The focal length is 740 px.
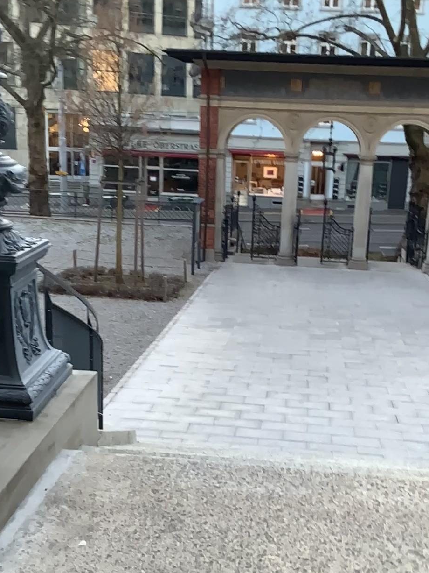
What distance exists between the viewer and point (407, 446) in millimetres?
4092

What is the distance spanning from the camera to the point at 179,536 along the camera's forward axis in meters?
2.84

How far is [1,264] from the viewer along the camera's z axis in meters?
3.43

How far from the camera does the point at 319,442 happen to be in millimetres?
4281

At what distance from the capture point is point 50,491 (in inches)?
125

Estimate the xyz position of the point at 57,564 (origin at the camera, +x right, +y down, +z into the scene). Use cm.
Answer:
(-56, 99, 263)

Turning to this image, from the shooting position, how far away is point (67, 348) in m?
4.68

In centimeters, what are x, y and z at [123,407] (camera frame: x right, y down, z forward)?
(-60, 80, 490)

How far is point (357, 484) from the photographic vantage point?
3.28 metres

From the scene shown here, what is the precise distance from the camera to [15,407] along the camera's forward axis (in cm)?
346

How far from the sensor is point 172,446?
4.21 metres

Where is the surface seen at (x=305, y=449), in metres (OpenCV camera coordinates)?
(0.52, 0.93, 4.20)
